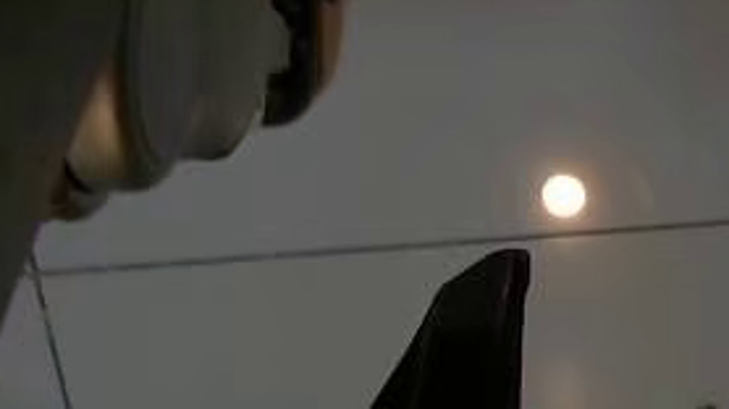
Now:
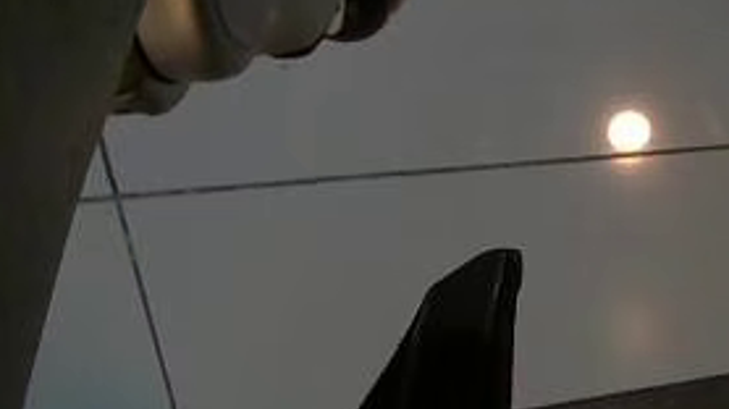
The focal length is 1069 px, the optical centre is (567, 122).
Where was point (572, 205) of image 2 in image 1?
hidden
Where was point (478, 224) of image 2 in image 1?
[399, 301]
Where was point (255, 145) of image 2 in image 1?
[180, 223]
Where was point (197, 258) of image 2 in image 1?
[118, 333]
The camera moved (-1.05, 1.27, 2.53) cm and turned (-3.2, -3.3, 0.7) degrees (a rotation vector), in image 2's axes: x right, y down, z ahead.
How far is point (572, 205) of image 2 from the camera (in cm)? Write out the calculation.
Match in image 1: hidden, so can't triangulate
Depth by eye ≈ 63.5 cm
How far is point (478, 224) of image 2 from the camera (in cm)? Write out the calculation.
Match in image 1: (399, 301)
Lens distortion: small
With the camera's turn undone = (399, 301) rotated by (3.2, 3.3, -0.7) degrees = (464, 241)
Disparity in y = 241 - 224 = 17 px
Pixels from centre = 241 - 122 = 119 px
Depth = (focal length · move down - pixels from centre · move ahead) / disparity = (1069 · 1.27 - 119 · 2.53) / 17 = (1357.63 - 301.07) / 17 = 1056.56 / 17 = 62.2 cm
